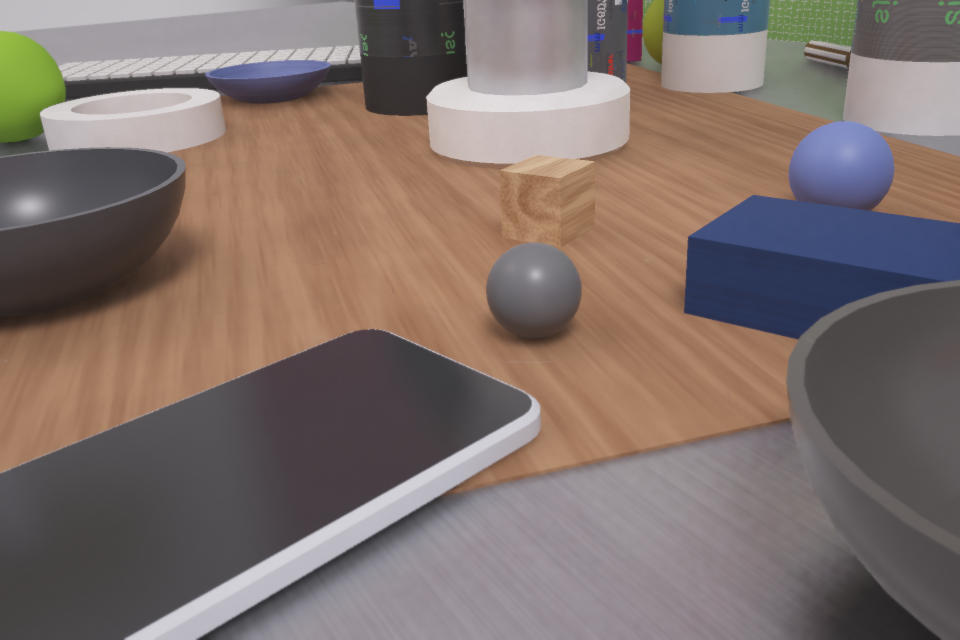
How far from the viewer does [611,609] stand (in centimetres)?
16.3

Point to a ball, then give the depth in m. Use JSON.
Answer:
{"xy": [842, 166], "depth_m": 0.333}

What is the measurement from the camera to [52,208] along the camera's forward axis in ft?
1.200

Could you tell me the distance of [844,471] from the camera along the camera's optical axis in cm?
13.1

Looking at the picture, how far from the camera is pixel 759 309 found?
264mm

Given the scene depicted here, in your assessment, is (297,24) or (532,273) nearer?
(532,273)

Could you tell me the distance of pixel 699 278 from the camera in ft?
0.896

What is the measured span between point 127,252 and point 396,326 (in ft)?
0.324

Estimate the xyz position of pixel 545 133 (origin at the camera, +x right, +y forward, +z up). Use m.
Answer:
(0.034, 0.448, 0.097)

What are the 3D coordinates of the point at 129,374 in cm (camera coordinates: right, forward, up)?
(-10.6, 26.1, -1.6)

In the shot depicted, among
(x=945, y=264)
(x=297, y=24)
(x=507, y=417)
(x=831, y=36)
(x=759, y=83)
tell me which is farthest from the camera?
(x=297, y=24)

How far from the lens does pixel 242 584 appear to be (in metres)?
0.163

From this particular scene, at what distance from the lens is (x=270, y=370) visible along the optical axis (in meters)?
0.240

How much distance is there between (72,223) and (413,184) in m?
0.197

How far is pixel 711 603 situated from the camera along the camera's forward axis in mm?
163

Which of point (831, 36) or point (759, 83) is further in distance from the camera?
point (831, 36)

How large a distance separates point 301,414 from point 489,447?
0.050 metres

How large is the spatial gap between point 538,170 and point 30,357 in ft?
0.637
